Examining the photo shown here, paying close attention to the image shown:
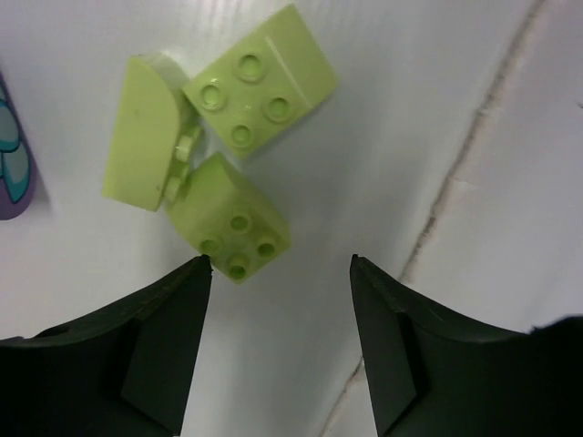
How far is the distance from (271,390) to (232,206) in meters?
0.141

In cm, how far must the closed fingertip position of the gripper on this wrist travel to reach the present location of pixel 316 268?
3.3

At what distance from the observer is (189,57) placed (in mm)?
130

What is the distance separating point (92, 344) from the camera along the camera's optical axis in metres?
0.064

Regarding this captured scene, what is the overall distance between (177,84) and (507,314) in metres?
0.198

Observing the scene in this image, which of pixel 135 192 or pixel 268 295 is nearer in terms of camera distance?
pixel 135 192

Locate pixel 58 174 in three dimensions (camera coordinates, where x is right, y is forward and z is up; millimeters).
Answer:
(-97, 146, 18)

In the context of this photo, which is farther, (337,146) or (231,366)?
(231,366)

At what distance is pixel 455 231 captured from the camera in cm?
16.8

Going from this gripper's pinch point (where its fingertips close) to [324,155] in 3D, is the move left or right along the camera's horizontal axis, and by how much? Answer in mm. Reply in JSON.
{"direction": "right", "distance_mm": 19}

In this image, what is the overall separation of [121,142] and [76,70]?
0.042 m

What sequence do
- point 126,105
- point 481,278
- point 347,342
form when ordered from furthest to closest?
point 347,342
point 481,278
point 126,105

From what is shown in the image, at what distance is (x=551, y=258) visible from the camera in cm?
17.8

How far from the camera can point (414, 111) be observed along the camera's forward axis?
0.145 meters

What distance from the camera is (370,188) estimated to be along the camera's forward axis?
160 mm

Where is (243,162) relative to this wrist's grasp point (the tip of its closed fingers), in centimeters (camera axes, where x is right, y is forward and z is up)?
(-1.5, 0.1, 4.2)

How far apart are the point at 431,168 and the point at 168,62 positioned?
0.376 ft

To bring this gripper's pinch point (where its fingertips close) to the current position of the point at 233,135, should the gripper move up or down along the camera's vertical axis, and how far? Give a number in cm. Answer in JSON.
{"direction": "up", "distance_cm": 4.8}

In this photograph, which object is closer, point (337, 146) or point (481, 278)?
point (337, 146)

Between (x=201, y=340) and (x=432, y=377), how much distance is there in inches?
6.09

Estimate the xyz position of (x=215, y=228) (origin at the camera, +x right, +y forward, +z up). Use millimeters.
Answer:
(-28, 127, -4)

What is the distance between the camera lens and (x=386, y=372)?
0.309ft

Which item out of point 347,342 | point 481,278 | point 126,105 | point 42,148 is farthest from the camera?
point 347,342

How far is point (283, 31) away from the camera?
0.116 metres

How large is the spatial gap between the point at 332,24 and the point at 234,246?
0.088 metres

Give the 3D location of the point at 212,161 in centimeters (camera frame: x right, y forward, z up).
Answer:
(-3.2, 13.7, 2.2)

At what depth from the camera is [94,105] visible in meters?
0.135
